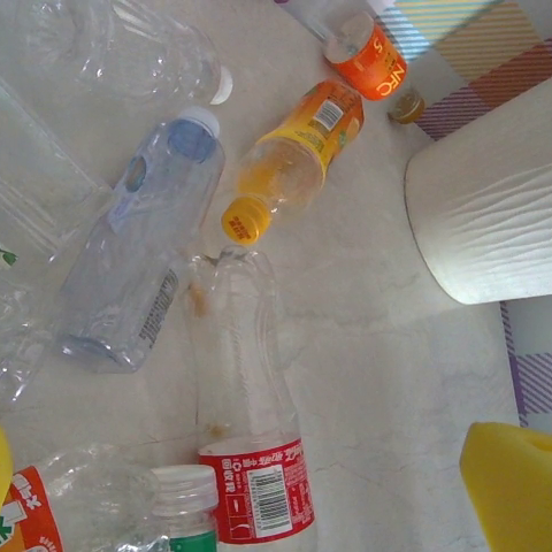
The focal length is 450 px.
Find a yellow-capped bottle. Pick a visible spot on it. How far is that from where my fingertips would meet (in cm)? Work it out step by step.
Where the fingertips would meet: pixel (235, 448), depth ≈ 9.3 cm
Yellow-capped bottle: pixel (282, 171), depth ≈ 33.0 cm
Ahead = object depth − fingertip depth = 33.0 − 9.3 = 23.7 cm
Right of the fingertips ≈ 3.6 cm
Down from the fingertips ≈ -11.2 cm
Straight-line distance = √(ahead² + right² + down²) = √(23.7² + 3.6² + (-11.2)²) = 26.5 cm
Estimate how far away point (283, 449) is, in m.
0.246
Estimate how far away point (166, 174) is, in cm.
27.8
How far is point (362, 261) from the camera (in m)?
0.459
